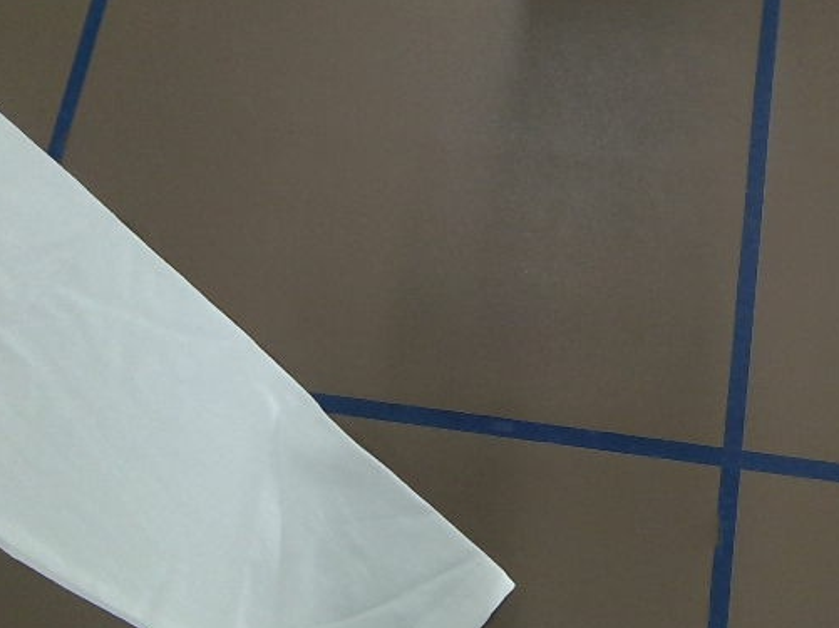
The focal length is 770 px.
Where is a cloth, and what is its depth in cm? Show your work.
Pixel: (153, 466)
Edge pixels: (33, 566), (245, 333)
Size in pixels = √((245 - 33)² + (566 - 333)²) = 315 px
True size ≈ 16.0 cm
Distance = focal length × true size / size in pixels = 770 × 16.0 / 315 = 39.1 cm
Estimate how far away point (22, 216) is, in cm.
43.7
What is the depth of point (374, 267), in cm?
42.6
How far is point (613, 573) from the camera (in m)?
0.392
